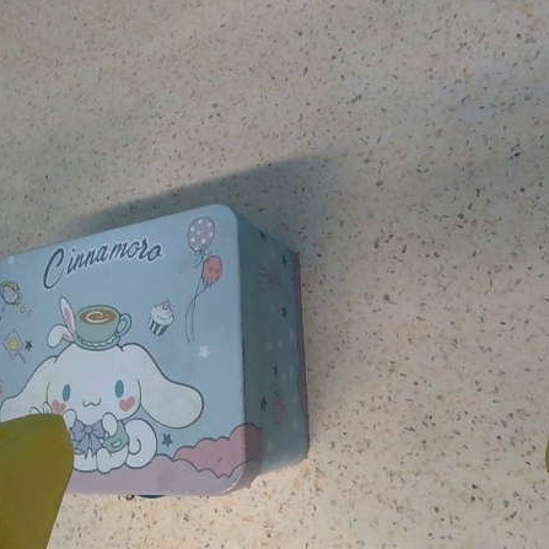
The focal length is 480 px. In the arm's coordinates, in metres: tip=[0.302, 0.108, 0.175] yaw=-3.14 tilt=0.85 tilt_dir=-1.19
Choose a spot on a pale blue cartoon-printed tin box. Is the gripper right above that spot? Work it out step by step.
Pale blue cartoon-printed tin box: pixel (152, 333)
Going straight down, the gripper lands at: (438, 423)
Offset right in the image ≈ -0.115 m
Offset up in the image ≈ 0.041 m
Image right, in the arm's axes = (cos(yaw), sin(yaw)) = (cos(-3.14), sin(-3.14)) = (-1.000, -0.002)
Image up, in the arm's axes = (-sin(yaw), cos(yaw)) = (0.002, -1.000)
Move = offset right * image right + offset up * image up = -0.115 * (-1.000, -0.002) + 0.041 * (0.002, -1.000) = (0.115, -0.041) m
New position = tip + move = (0.302, 0.108) + (0.115, -0.041) = (0.417, 0.067) m
Length of the move = sqrt(0.115^2 + (-0.041)^2) = 0.122 m
Lined up (within 0.02 m)? 0.122 >= 0.02, so no
